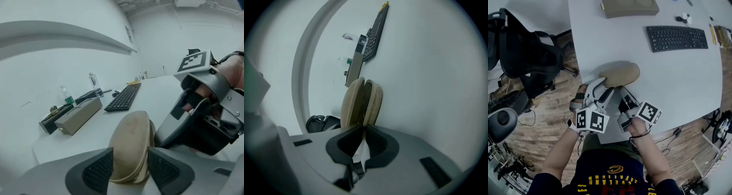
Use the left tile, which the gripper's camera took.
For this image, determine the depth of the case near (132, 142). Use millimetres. Roughly 103 mm
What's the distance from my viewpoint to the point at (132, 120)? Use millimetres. Roughly 138 mm
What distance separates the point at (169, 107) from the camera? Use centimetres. Roughly 26.5 cm
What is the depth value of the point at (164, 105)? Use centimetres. Roughly 29.2 cm
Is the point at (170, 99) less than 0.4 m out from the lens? Yes
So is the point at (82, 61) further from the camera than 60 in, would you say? No
